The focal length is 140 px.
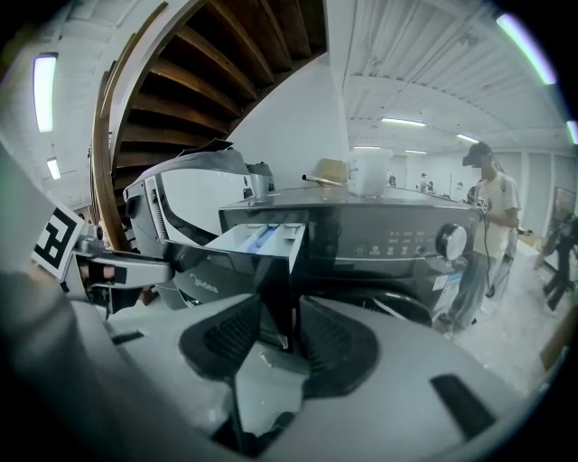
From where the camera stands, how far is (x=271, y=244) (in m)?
0.19

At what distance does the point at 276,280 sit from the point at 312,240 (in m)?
0.14

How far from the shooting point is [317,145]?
1409mm

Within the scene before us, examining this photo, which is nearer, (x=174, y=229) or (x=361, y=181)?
(x=361, y=181)

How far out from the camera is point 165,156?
1065 mm

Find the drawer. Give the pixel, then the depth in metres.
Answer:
(256, 239), 0.210 metres

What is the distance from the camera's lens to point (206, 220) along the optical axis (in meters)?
0.49

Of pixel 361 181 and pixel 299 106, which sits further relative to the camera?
pixel 299 106

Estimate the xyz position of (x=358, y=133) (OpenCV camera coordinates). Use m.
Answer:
(2.412, -3.096, 3.440)

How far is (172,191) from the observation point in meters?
0.43

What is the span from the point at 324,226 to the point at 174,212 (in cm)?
55.3

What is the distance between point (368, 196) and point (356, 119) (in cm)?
444.1

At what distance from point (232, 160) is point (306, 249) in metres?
0.56

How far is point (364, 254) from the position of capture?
0.21 m

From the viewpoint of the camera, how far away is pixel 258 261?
0.10m

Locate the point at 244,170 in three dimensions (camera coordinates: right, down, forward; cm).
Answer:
(-20.4, -32.2, 67.5)

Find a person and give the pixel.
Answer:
[488,226]

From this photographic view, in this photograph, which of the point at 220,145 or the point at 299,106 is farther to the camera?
the point at 299,106

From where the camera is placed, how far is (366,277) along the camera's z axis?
0.707 ft
